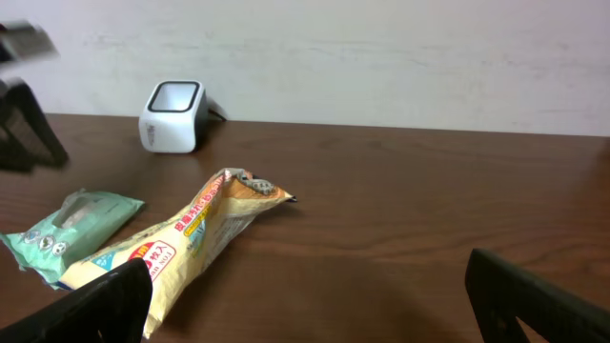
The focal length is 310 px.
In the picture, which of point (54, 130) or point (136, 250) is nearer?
point (136, 250)

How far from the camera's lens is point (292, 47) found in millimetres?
542

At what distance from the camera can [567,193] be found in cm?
42.3

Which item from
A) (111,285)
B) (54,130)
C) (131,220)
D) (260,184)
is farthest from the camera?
(54,130)

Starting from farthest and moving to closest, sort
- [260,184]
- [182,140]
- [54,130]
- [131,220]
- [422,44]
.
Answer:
[54,130]
[422,44]
[182,140]
[131,220]
[260,184]

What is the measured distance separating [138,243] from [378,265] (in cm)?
22.0

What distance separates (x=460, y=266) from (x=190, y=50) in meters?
0.539

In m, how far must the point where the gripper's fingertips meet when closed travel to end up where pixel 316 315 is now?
0.190

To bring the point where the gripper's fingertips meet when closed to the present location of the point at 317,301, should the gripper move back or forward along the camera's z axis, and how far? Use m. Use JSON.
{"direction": "forward", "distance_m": 0.179}

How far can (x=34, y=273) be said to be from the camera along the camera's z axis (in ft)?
0.965

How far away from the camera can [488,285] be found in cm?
8.3

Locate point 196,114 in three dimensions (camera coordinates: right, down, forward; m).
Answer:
(-0.168, -0.088, 0.492)

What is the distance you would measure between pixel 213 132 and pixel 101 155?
182 mm

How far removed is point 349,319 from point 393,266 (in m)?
0.077

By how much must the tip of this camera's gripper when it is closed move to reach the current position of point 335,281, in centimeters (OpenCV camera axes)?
(3.2, 7.1, 19.9)

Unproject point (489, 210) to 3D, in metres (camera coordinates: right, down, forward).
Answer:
(0.237, 0.051, 0.388)

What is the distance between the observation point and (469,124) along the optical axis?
592 millimetres

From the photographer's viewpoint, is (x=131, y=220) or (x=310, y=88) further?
(x=310, y=88)

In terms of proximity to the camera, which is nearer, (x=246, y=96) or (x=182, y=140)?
(x=182, y=140)

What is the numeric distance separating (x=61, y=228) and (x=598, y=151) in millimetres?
786

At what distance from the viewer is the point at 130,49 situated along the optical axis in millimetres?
562

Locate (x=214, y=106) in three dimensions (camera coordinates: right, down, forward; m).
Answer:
(-0.171, -0.126, 0.607)

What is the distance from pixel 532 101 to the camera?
0.563 meters

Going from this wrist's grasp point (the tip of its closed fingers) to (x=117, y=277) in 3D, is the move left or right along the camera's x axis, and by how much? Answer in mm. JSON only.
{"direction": "left", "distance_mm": 48}

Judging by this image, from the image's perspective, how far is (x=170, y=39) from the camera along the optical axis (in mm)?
549

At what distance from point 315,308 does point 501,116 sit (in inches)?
20.85

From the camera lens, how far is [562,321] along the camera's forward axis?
0.198 ft
